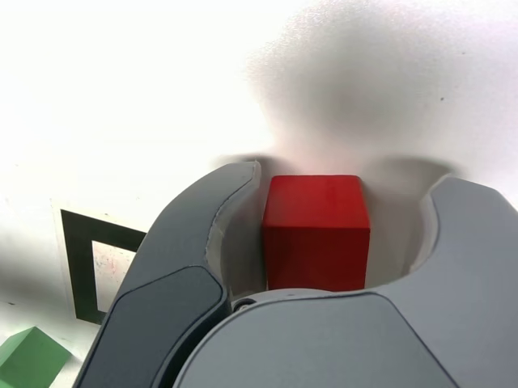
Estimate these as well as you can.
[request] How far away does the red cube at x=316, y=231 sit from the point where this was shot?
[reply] The camera is 11.5 centimeters from the red cube at x=316, y=231.
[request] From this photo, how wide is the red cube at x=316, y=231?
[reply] Maybe 3.8 centimeters.
